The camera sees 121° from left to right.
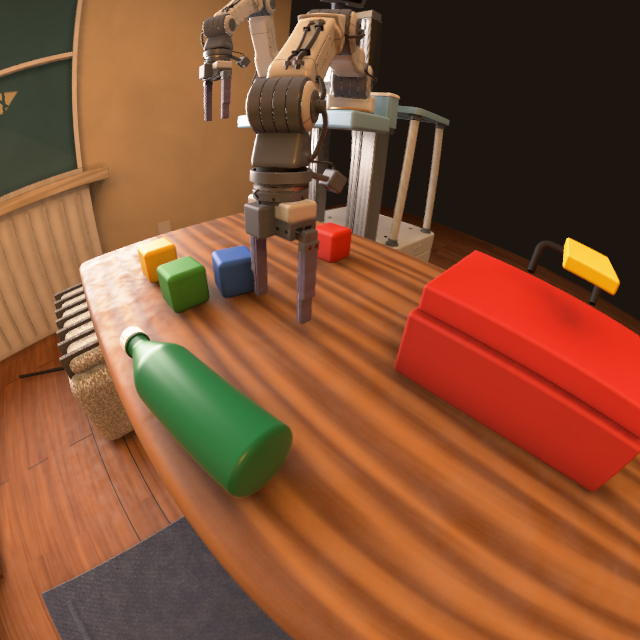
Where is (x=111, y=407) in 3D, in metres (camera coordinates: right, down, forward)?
(-0.756, 0.317, 0.882)

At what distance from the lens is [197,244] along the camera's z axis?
2.002ft

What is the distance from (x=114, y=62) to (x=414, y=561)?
2366mm

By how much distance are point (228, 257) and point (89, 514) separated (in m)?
1.086

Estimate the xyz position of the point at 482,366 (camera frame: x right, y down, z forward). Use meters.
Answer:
(0.149, 0.043, 0.247)

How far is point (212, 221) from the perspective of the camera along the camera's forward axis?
746 mm

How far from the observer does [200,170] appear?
1.918 metres

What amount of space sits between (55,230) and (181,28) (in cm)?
155.1

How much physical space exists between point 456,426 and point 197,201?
2285mm

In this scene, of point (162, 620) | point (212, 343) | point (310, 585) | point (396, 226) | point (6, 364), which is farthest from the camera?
point (6, 364)

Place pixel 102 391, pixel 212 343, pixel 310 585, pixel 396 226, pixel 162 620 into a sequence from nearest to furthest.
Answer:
1. pixel 310 585
2. pixel 212 343
3. pixel 162 620
4. pixel 102 391
5. pixel 396 226

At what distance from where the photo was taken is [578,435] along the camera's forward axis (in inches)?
7.39

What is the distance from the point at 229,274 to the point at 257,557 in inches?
13.78

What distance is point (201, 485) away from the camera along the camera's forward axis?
8.20 inches

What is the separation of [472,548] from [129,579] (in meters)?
1.008

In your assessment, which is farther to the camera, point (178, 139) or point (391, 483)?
point (178, 139)

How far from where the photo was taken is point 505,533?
0.568 ft

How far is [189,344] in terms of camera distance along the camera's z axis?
348mm

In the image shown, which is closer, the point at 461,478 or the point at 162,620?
the point at 461,478

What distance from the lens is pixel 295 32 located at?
26.4 centimetres

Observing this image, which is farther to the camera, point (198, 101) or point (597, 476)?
point (198, 101)

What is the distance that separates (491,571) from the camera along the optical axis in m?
0.148

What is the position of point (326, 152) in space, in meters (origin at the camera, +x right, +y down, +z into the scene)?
(0.025, -0.648, 1.046)
